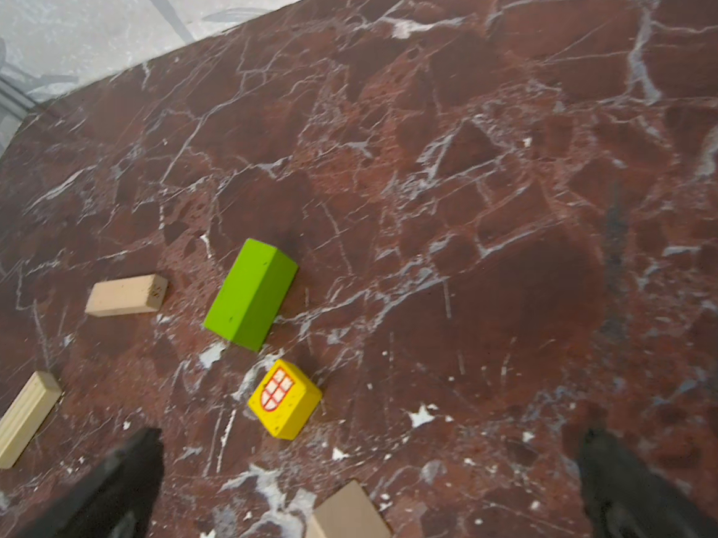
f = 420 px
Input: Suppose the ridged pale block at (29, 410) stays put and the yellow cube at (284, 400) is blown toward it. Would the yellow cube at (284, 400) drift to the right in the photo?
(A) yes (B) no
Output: (B) no
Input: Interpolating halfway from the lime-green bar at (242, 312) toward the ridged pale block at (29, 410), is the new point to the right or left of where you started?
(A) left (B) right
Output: (A) left
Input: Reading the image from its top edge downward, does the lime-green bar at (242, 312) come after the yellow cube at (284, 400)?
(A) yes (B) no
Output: (B) no
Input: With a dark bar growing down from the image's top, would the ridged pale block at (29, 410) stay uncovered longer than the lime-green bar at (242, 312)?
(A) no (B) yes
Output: (B) yes
